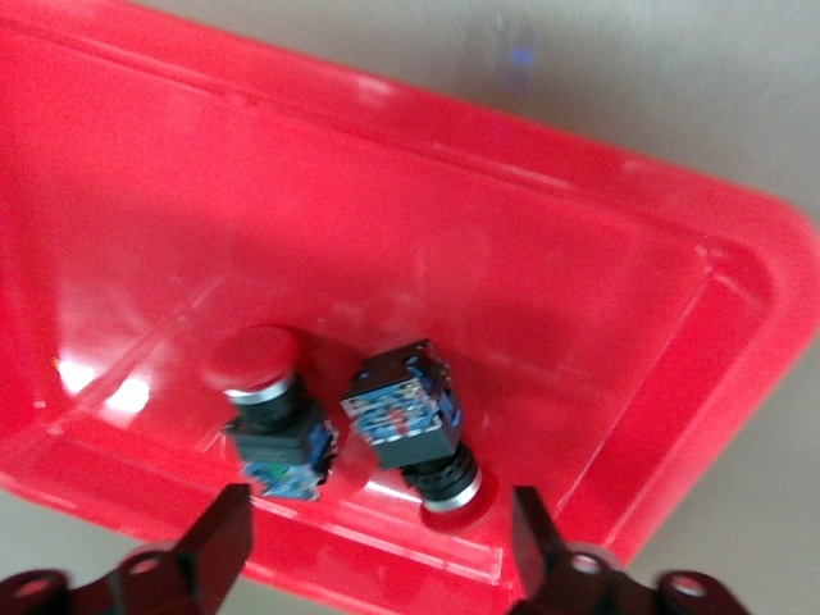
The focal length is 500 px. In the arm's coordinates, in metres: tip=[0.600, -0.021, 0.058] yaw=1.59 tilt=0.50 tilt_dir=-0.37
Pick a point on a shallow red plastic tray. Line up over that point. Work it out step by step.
Shallow red plastic tray: at (206, 182)
Where the gripper would land: (406, 420)
Gap right in the image ≈ -0.083 m
Gap up in the image ≈ 0.083 m
Image right, in the arm's axes = (cos(yaw), sin(yaw)) = (cos(1.59), sin(1.59)) = (-0.019, 1.000)
Image up, in the arm's axes = (-sin(yaw), cos(yaw)) = (-1.000, -0.019)
Move = gap right * image right + gap up * image up = -0.083 * (-0.019, 1.000) + 0.083 * (-1.000, -0.019) = (-0.081, -0.085) m
Goal = tip + move = (0.600, -0.021) + (-0.081, -0.085) = (0.519, -0.106) m
Distance to move = sqrt((-0.081)^2 + (-0.085)^2) = 0.117 m
Lined up before moving (within 0.02 m)? 0.117 >= 0.02, so no
